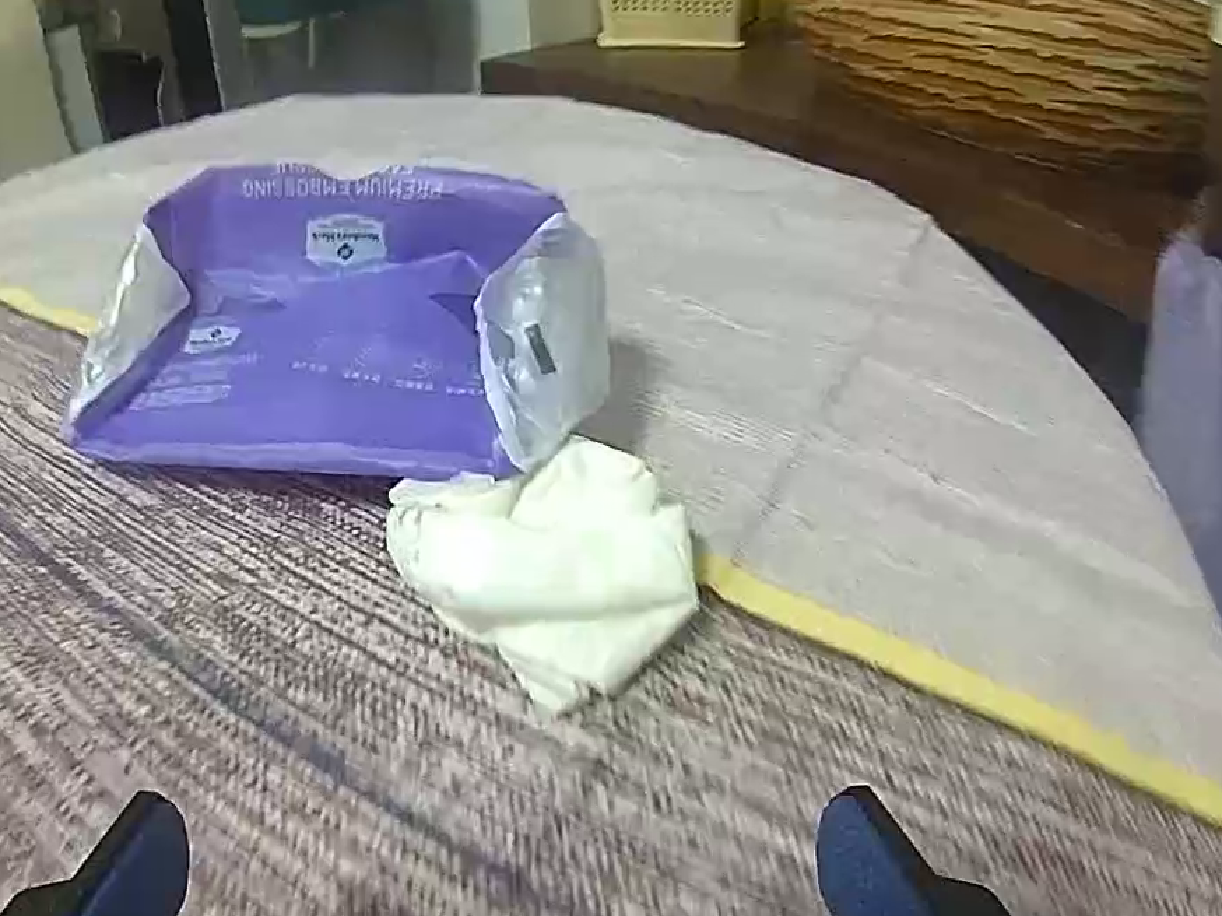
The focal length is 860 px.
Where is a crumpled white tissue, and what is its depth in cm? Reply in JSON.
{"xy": [557, 581], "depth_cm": 18.3}
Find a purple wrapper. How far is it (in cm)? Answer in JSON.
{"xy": [333, 346], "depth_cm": 23.9}
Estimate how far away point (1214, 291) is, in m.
0.31
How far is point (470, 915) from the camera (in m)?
0.15
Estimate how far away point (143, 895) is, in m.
0.09
